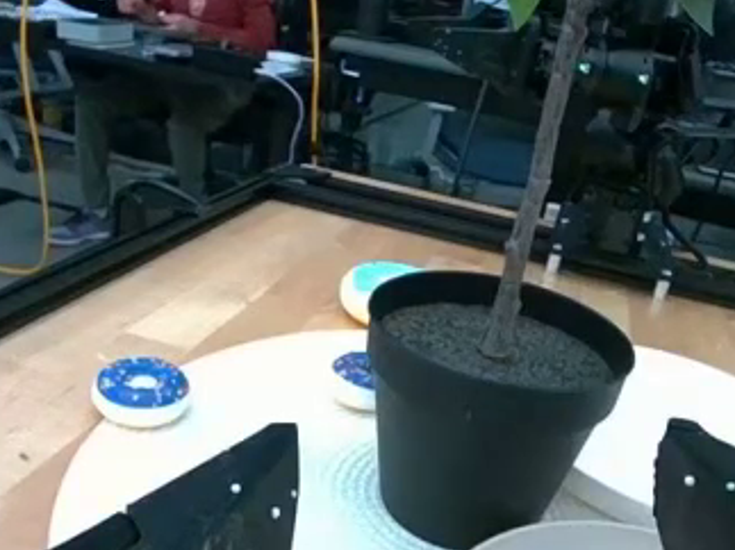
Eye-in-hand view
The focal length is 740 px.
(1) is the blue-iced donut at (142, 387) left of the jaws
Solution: Yes
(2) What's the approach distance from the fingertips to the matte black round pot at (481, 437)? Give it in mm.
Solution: Around 172 mm
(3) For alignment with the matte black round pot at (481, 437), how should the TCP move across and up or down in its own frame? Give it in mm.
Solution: 17 mm to the right / 88 mm down
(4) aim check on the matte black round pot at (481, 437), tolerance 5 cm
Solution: No
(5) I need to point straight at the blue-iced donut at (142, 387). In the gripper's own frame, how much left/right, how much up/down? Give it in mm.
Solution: 154 mm to the left / 105 mm down
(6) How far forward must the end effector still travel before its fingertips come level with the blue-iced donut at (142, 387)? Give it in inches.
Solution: Around 10 in
